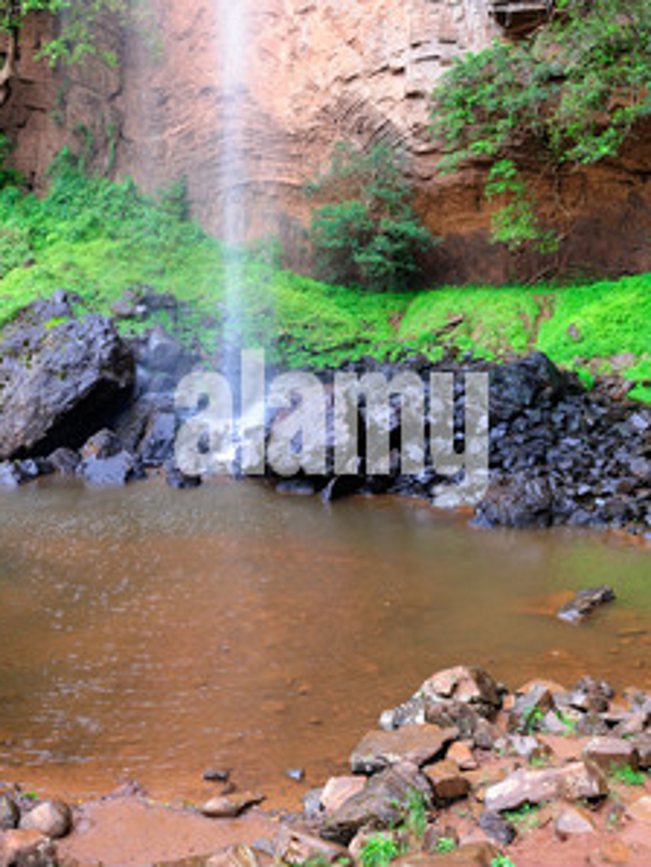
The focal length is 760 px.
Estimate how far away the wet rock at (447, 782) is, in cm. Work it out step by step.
Opposite edges: (439, 761), (455, 801)
Physical size: about 23.5 cm
Size in the image = sqrt((455 - 439)^2 + (801 - 761)^2) = 43 px
Distance from the camera = focal length * physical size / size in the image = 760 * 23.5 / 43 = 415.3 cm
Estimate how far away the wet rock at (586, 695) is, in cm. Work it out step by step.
Opposite edges: (567, 690), (610, 704)
Physical size: about 32.2 cm
Size in the image = sqrt((610 - 567)^2 + (704 - 690)^2) = 45 px
Distance from the camera = focal length * physical size / size in the image = 760 * 32.2 / 45 = 543.8 cm
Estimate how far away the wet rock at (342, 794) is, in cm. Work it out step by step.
Opposite edges: (321, 809), (363, 776)
Physical size: about 31.1 cm
Size in the image = sqrt((363 - 321)^2 + (809 - 776)^2) = 53 px
Distance from the camera = focal length * physical size / size in the image = 760 * 31.1 / 53 = 446.0 cm
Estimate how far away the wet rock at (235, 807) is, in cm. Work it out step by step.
Opposite edges: (198, 809), (264, 799)
Physical size: about 37.8 cm
Size in the image = sqrt((264 - 198)^2 + (809 - 799)^2) = 67 px
Distance from the camera = focal length * physical size / size in the image = 760 * 37.8 / 67 = 428.8 cm
